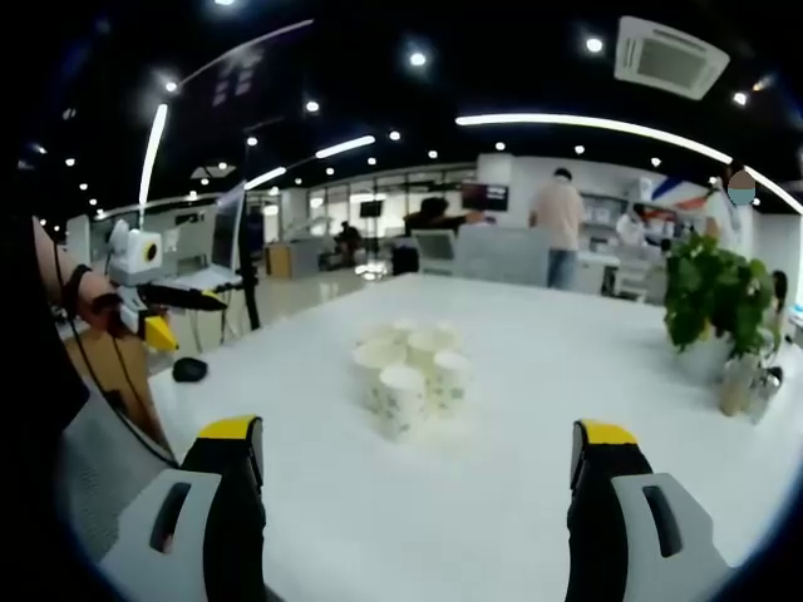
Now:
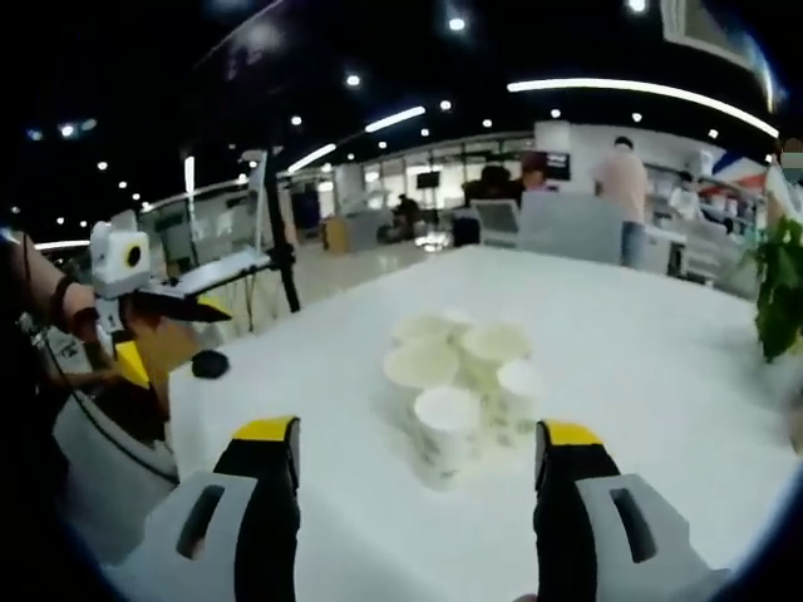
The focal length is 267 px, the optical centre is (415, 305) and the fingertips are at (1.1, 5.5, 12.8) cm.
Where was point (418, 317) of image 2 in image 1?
[374, 327]
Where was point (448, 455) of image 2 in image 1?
[405, 412]
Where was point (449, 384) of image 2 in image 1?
[402, 364]
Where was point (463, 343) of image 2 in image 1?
[409, 341]
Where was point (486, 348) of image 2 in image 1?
[427, 344]
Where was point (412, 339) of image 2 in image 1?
[371, 340]
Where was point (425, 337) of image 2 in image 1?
[382, 339]
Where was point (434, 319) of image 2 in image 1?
[387, 327]
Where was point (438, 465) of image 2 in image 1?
[398, 420]
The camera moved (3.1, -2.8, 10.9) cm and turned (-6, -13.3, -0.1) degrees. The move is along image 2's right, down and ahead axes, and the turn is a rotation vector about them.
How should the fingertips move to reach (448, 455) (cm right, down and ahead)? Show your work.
Same point in image 1: (405, 412)
Lens distortion: too large to triangulate
Estimated depth ≈ 18.2 cm
Right of the camera ≈ 2.6 cm
Down from the camera ≈ 11.7 cm
Offset = (right, down, depth) - fingertips = (2.6, 11.7, 18.2) - (1.1, 5.5, 12.8) = (1.5, 6.2, 5.4) cm
Between the fingers? no
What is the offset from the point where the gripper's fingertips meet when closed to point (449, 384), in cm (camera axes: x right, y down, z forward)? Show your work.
Same point in image 1: (402, 364)
Lens distortion: small
Without the rotation = (402, 364) rotated by (6, 13.3, 0.1) degrees = (464, 336)
Disparity in y = 336 - 384 = -48 px
Pixels from centre = 336 - 305 = 31 px
Depth = (focal length * move down - pixels from centre * move ahead) / disparity = (267 * (-2.8) - 31 * 10.9) / (-48) = (-747.6 - 337.9) / (-48) = -1085.5 / (-48) = 22.6 cm
Right of the camera ≈ 3.0 cm
Down from the camera ≈ 7.0 cm
Offset = (right, down, depth) - fingertips = (3.0, 7.0, 22.6) - (1.1, 5.5, 12.8) = (1.9, 1.5, 9.8) cm
Between the fingers? no
